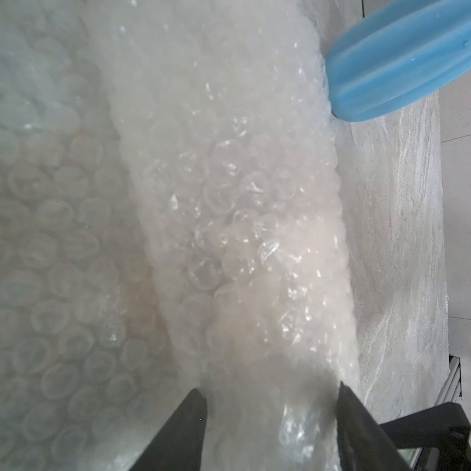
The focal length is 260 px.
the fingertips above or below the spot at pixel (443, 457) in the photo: above
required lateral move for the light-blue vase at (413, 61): right
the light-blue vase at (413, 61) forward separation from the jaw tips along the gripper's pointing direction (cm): 11.8
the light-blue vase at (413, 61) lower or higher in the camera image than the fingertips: higher
